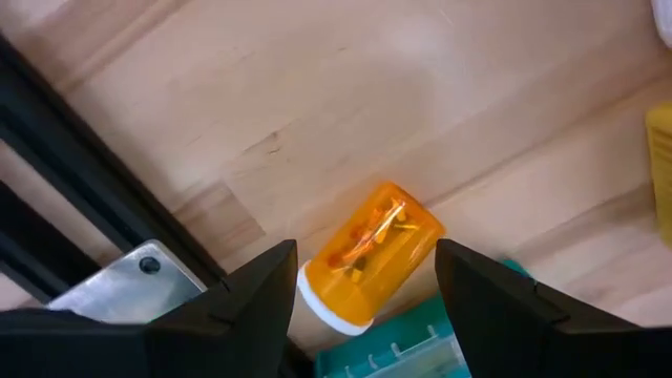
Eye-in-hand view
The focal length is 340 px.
Q: What translation vector, in centimetres, points from the camera to the orange pill bottle? Axes: x right, y down, z forward.
A: (1.9, 3.2, 18.4)
